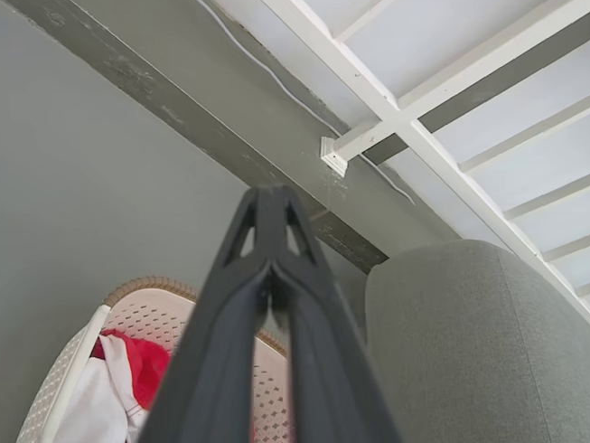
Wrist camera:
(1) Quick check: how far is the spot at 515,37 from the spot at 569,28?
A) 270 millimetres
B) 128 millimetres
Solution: A
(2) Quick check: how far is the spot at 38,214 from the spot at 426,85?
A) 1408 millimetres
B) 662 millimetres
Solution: B
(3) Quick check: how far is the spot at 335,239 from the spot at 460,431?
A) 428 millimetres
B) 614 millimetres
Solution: A
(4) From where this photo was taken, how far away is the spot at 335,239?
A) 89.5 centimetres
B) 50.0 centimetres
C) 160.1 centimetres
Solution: A
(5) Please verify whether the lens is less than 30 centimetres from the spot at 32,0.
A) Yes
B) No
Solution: B
